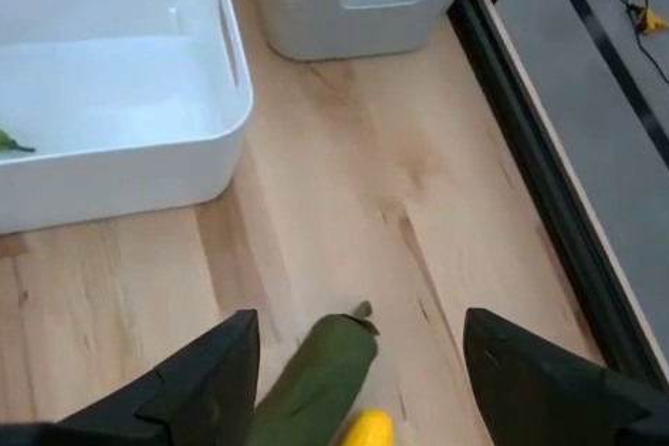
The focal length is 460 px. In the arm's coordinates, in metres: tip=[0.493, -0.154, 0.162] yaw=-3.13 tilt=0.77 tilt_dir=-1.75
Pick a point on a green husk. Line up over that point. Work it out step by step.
Green husk: pixel (314, 399)
Going straight down, the gripper lands at: (293, 391)
Error right in the picture ~ 0.010 m
Error up in the picture ~ -0.004 m
Picture right, in the arm's axes = (cos(yaw), sin(yaw)) = (cos(-3.13), sin(-3.13)) = (-1.000, -0.012)
Picture up, in the arm's axes = (-sin(yaw), cos(yaw)) = (0.012, -1.000)
Move = error right * picture right + error up * picture up = 0.010 * (-1.000, -0.012) + (-0.004) * (0.012, -1.000) = (-0.010, 0.004) m
New position = tip + move = (0.493, -0.154) + (-0.010, 0.004) = (0.483, -0.150) m
Distance to move = sqrt((-0.010)**2 + 0.004**2) = 0.011 m
Lined up before the move (within 0.02 m)? 0.011 < 0.02, so yes
